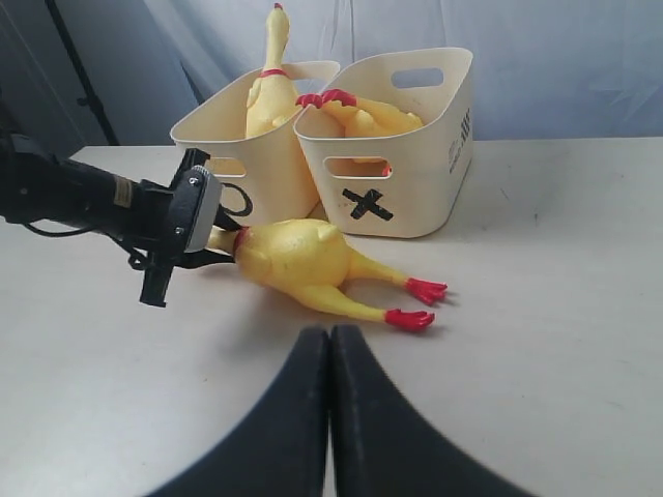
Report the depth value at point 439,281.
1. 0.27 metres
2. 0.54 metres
2. 0.54 metres
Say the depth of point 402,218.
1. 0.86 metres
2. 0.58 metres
2. 0.58 metres
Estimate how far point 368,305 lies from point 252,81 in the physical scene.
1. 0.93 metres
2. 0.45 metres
2. 0.45 metres
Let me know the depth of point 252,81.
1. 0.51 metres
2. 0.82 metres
2. 0.82 metres
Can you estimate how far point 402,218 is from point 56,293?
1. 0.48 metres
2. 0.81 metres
1. 0.48 metres
